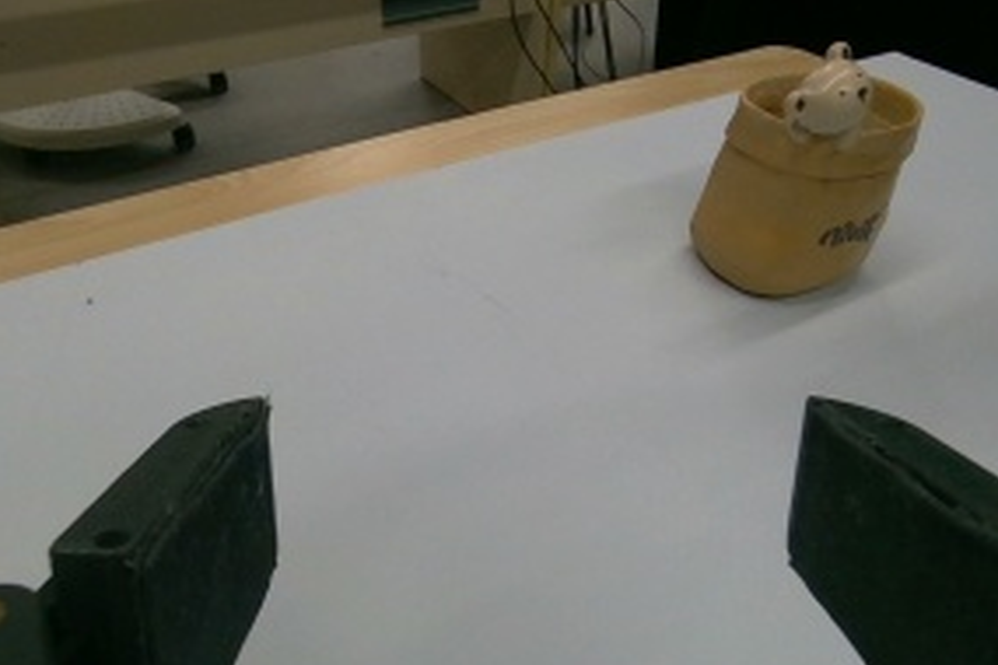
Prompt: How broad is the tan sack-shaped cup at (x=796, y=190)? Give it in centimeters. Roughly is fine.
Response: about 8 centimeters

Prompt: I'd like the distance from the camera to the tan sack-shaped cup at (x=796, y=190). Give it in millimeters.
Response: about 312 millimeters

